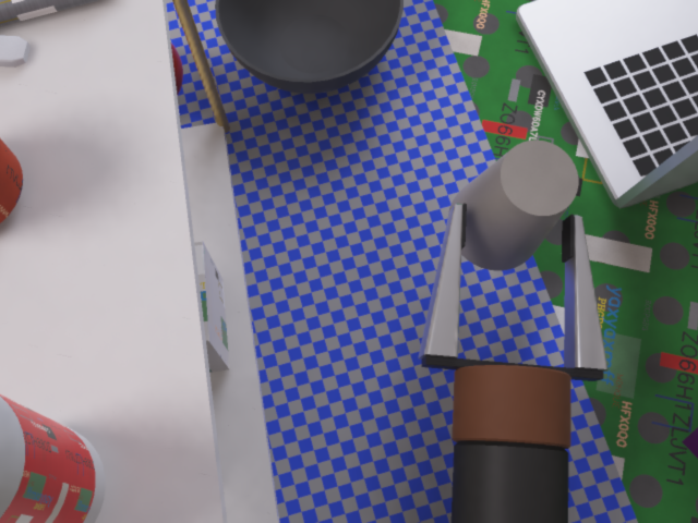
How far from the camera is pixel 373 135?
746mm

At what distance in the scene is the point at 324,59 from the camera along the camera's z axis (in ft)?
2.534

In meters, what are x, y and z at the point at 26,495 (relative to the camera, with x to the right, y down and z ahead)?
(-0.121, 0.088, 0.316)

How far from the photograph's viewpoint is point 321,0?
0.792 m

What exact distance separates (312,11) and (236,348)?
333 millimetres

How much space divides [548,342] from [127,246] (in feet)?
1.200

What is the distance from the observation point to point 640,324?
676mm

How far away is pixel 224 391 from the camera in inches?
25.86

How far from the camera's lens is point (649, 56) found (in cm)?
75.1

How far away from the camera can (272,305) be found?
69.3cm

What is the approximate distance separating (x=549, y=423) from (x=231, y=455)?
0.810 feet

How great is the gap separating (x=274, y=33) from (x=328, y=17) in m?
0.053

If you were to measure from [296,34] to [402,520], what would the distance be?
44.4 cm

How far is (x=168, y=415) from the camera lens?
412 millimetres

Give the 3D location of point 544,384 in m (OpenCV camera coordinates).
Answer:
(0.124, 0.078, 0.531)

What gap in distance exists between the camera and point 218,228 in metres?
0.707

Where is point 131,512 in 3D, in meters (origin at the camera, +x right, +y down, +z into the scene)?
(-0.103, 0.119, 0.396)
